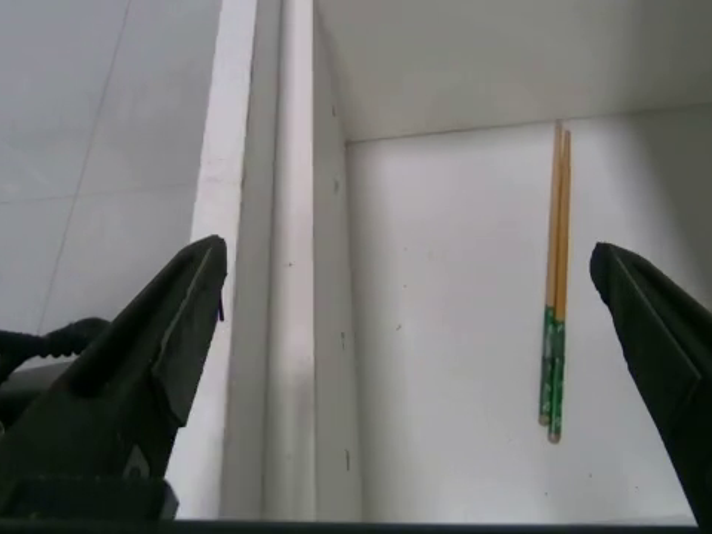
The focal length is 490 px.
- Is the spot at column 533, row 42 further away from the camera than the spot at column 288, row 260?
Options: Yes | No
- Yes
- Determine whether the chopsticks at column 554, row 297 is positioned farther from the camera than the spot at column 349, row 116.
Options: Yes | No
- No
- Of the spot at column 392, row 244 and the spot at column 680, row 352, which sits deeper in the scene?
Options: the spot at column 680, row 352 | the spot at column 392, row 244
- the spot at column 392, row 244
